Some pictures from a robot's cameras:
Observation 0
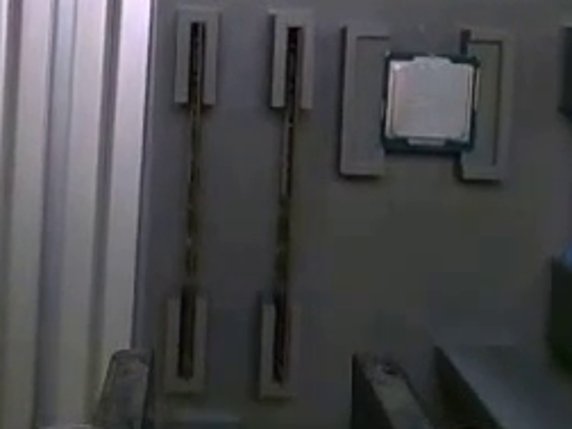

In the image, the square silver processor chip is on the right.
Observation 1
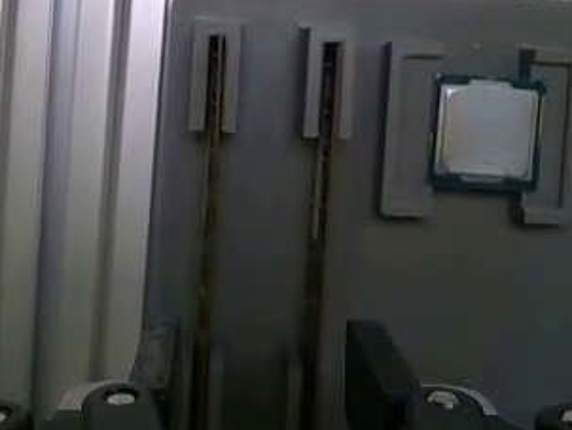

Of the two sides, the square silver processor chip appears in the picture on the right.
